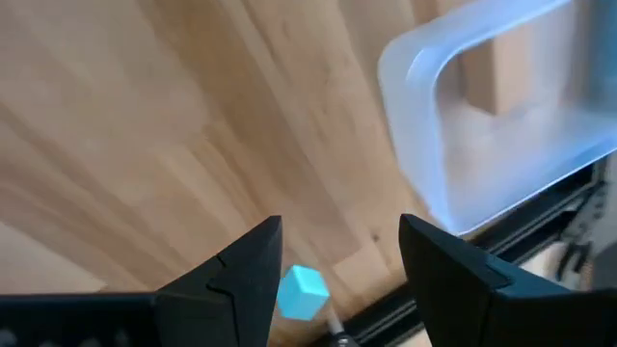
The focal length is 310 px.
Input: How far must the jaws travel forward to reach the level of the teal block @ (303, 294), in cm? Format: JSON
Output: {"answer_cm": 9.8}
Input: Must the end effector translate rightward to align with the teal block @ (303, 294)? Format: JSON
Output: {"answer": false}
